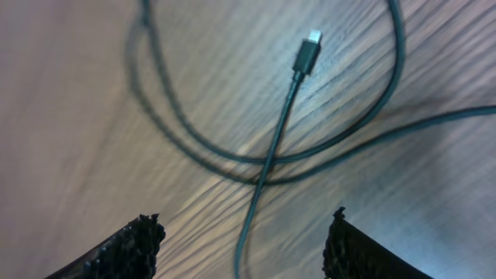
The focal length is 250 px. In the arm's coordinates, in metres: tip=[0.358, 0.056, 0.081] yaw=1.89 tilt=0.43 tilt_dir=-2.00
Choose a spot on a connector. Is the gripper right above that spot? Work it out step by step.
Connector: pixel (308, 51)
Spot straight below the gripper: (286, 170)
Gap right in the picture ≈ 0.013 m
Gap up in the picture ≈ 0.080 m
Picture right, in the arm's axes = (cos(yaw), sin(yaw)) = (cos(1.89), sin(1.89)) = (-0.314, 0.949)
Picture up, in the arm's axes = (-sin(yaw), cos(yaw)) = (-0.949, -0.314)
Move = gap right · picture right + gap up · picture up = 0.013 · (-0.314, 0.949) + 0.080 · (-0.949, -0.314) = (-0.080, -0.013) m
Target = tip + move = (0.358, 0.056) + (-0.080, -0.013) = (0.278, 0.043) m
Distance to move = √((-0.080)² + (-0.013)²) = 0.081 m
Lined up (within 0.02 m)? 0.081 ≥ 0.02, so no
